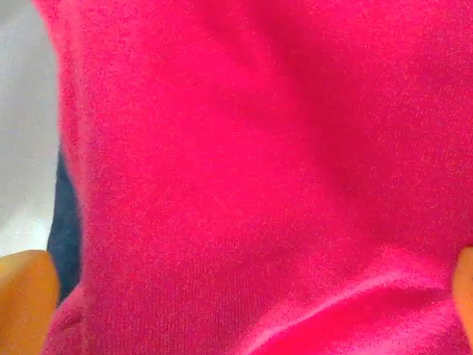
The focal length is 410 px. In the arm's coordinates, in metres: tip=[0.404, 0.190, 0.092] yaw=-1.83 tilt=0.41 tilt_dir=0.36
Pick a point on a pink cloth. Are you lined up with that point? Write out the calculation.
Pink cloth: at (359, 50)
Going straight down, the gripper lands at: (256, 266)
Error right in the picture ~ 0.022 m
Error up in the picture ~ 0.050 m
Picture right, in the arm's axes = (cos(yaw), sin(yaw)) = (cos(-1.83), sin(-1.83)) = (-0.256, -0.967)
Picture up, in the arm's axes = (-sin(yaw), cos(yaw)) = (0.967, -0.256)
Move = error right * picture right + error up * picture up = 0.022 * (-0.256, -0.967) + 0.050 * (0.967, -0.256) = (0.043, -0.034) m
Goal = tip + move = (0.404, 0.190) + (0.043, -0.034) = (0.447, 0.156) m
Distance to move = sqrt(0.043**2 + (-0.034)**2) = 0.055 m
Lined up (within 0.02 m)? 0.055 >= 0.02, so no
